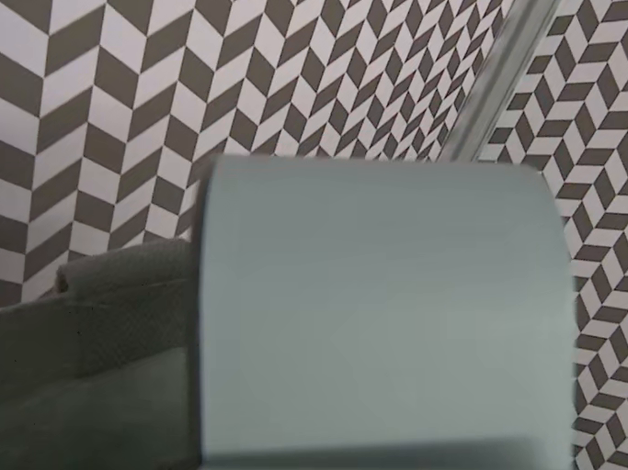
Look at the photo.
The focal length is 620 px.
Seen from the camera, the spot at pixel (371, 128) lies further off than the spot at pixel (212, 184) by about 0.540 m.
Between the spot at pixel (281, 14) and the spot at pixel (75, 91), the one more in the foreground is the spot at pixel (75, 91).
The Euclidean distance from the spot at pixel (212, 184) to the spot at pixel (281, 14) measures 0.366 m.
